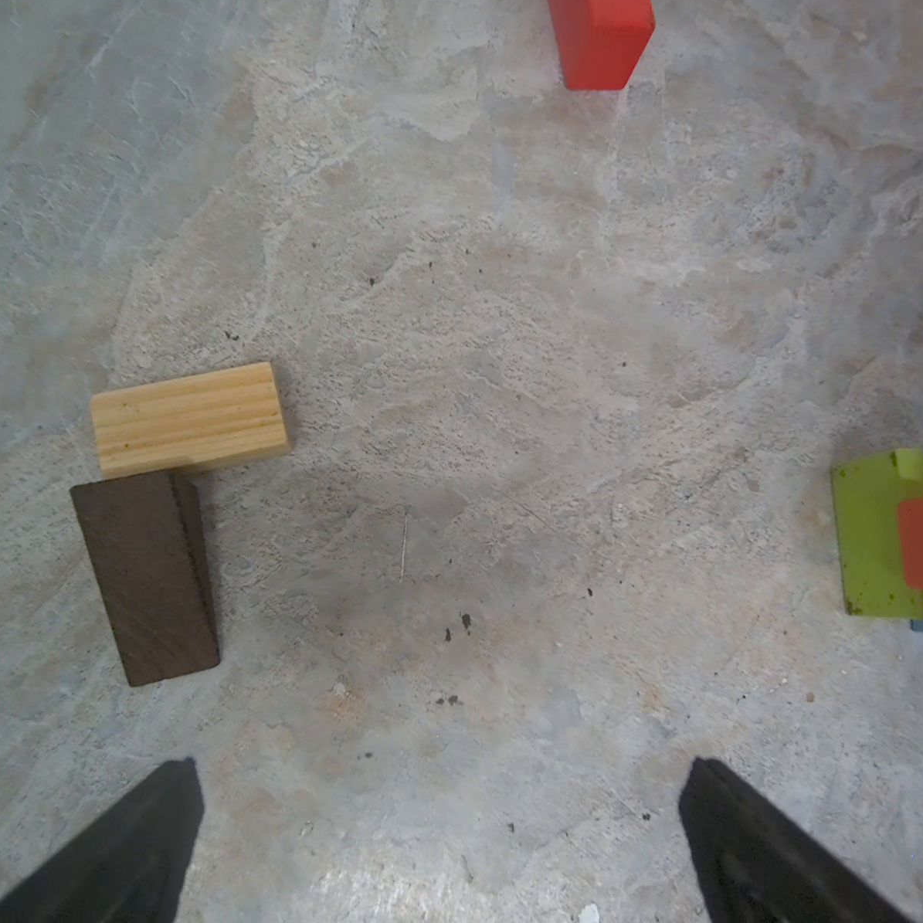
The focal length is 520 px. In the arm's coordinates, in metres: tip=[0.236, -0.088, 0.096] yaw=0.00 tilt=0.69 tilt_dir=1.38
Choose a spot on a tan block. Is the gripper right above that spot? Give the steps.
Tan block: pixel (188, 420)
Going straight down, the gripper lands at: (397, 702)
Offset right in the picture: about -0.073 m
Offset up in the picture: about 0.090 m
Picture right, in the arm's axes = (cos(yaw), sin(yaw)) = (cos(0.00), sin(0.00)) = (1.000, 0.000)
Picture up, in the arm's axes = (-sin(yaw), cos(yaw)) = (0.000, 1.000)
Move = offset right * picture right + offset up * picture up = -0.073 * (1.000, 0.000) + 0.090 * (0.000, 1.000) = (-0.073, 0.090) m
Target = tip + move = (0.236, -0.088) + (-0.073, 0.090) = (0.163, 0.002) m
Distance to move = sqrt((-0.073)^2 + 0.090^2) = 0.116 m
Lined up (within 0.02 m)? 0.116 >= 0.02, so no
